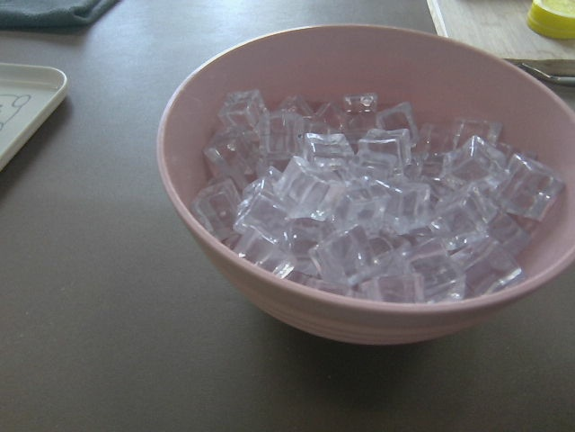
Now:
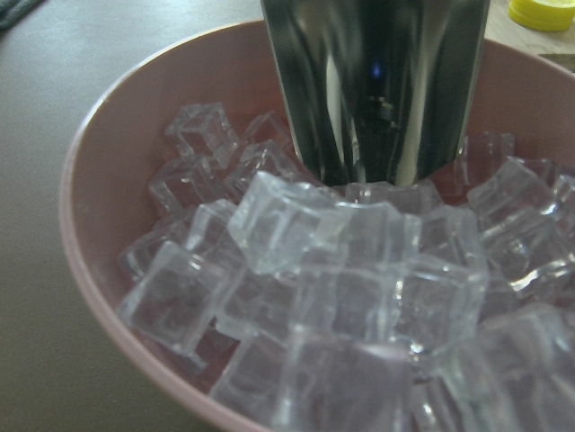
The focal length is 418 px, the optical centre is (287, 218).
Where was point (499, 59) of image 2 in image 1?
[480, 66]
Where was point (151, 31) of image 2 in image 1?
[208, 29]
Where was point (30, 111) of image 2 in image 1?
[110, 93]
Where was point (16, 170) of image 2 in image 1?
[101, 138]
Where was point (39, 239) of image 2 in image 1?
[119, 190]
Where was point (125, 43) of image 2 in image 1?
[186, 39]
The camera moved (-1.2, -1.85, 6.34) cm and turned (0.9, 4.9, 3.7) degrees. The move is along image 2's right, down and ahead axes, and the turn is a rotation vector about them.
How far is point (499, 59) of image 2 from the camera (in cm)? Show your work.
In image 1: (480, 66)
Lens distortion: small
Corrected for the turn = (480, 66) rotated by (-0.9, -4.9, -3.7) degrees = (428, 68)
Shift in x = 428 − 499 = -71 px
Pixels from centre = 428 − 287 = 141 px
Depth = (focal length × move right − pixels from centre × move ahead) ÷ shift = (418 × (-1.2) − 141 × 6.34) ÷ (-71) = (-501.6 − 893.94) ÷ (-71) = -1395.54 ÷ (-71) = 19.7 cm
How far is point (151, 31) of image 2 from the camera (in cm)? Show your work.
In image 1: (208, 29)
Lens distortion: small
Corrected for the turn = (208, 29) rotated by (-0.9, -4.9, -3.7) degrees = (159, 40)
Shift in y = 40 − 31 = 9 px, too small to triangulate
Estimated depth ≈ 39.6 cm
